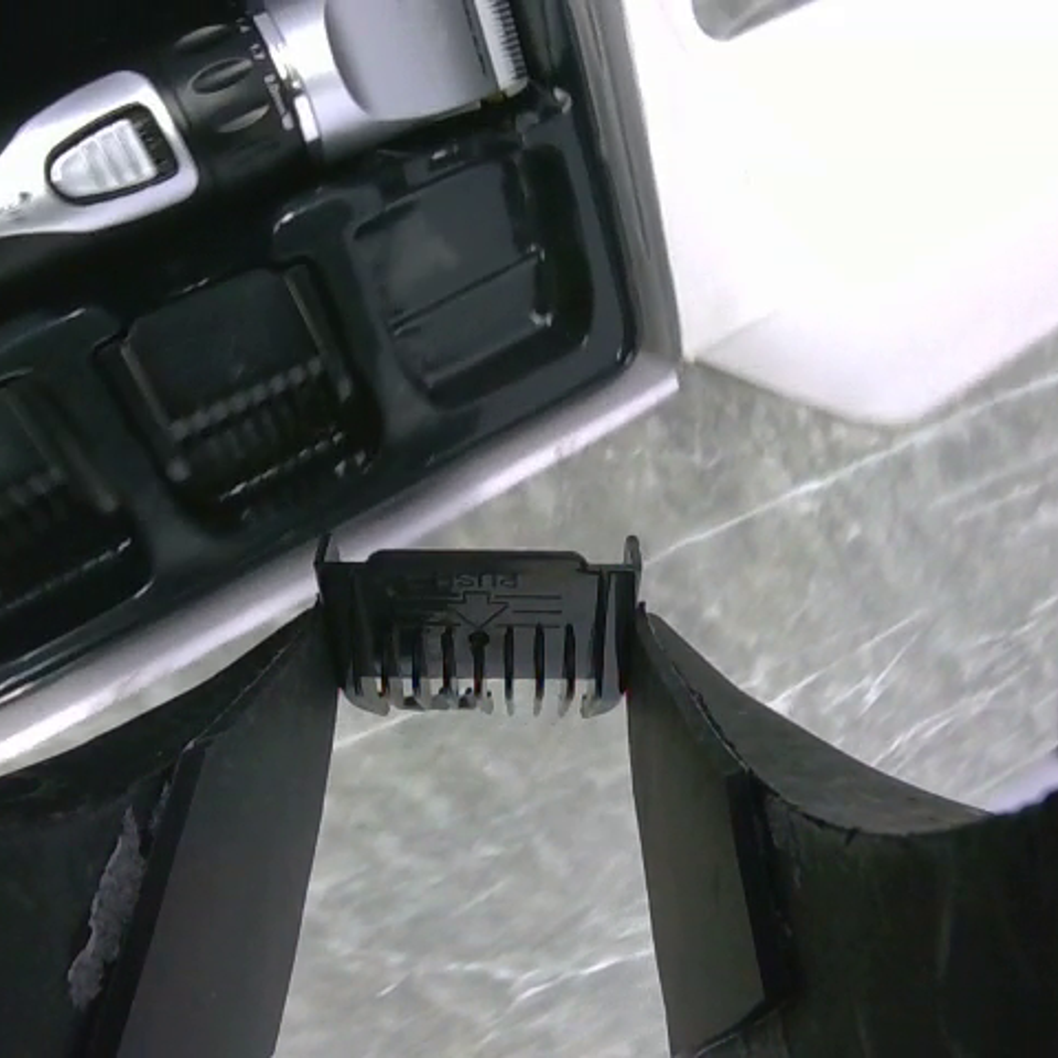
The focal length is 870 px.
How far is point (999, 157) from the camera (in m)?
0.254
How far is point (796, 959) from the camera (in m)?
0.062
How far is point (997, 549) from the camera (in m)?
0.452
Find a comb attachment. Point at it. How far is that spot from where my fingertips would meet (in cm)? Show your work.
Where the fingertips would meet: at (477, 632), depth ≈ 14.9 cm
Comb attachment: at (488, 629), depth ≈ 14.0 cm
Forward = object depth - fingertip depth = 14.0 - 14.9 = -0.9 cm
Right of the fingertips ≈ 0.2 cm
Down from the fingertips ≈ -0.2 cm
Distance = √(forward² + right² + down²) = √((-0.9)² + 0.2² + (-0.2)²) = 0.9 cm
